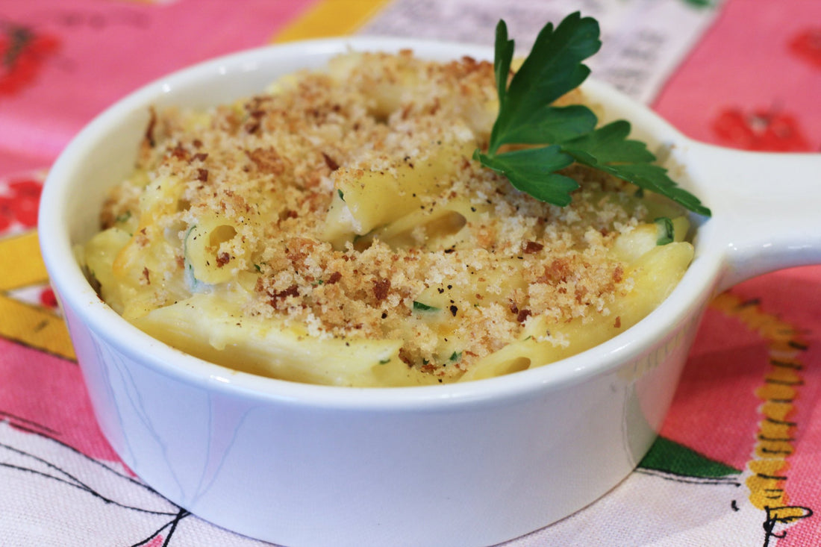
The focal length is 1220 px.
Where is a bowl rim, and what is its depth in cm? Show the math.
Location: (343, 396)
Edges: (42, 223), (703, 302)
Size in the image = sqrt((703 - 42)^2 + (302 - 223)^2) = 666 px
Real size: about 11.1 cm
Distance from the camera = focal length * real size / size in the image = 1220 * 11.1 / 666 = 20.3 cm
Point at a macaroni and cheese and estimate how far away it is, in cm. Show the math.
Location: (374, 236)
Edges: (103, 216), (690, 257)
Size in the image = sqrt((690 - 103)^2 + (257 - 216)^2) = 588 px
Real size: about 10.8 cm
Distance from the camera = focal length * real size / size in the image = 1220 * 10.8 / 588 = 22.4 cm
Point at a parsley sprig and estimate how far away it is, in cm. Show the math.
Location: (563, 122)
Edges: (497, 25), (704, 214)
Size in the image = sqrt((704 - 497)^2 + (214 - 25)^2) = 280 px
Real size: about 5.4 cm
Distance from the camera = focal length * real size / size in the image = 1220 * 5.4 / 280 = 23.5 cm
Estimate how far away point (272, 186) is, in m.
0.232
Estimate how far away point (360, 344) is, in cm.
20.3
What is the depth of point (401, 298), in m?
0.214
